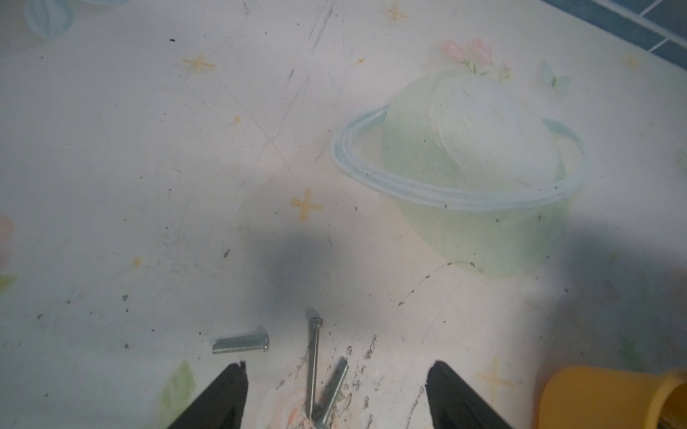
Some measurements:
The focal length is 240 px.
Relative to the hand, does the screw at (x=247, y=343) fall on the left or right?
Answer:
left
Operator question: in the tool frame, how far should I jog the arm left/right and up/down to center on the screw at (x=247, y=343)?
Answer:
5.4 cm left; 3.7 cm down
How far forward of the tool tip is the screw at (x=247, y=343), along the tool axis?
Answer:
about 4.0 cm
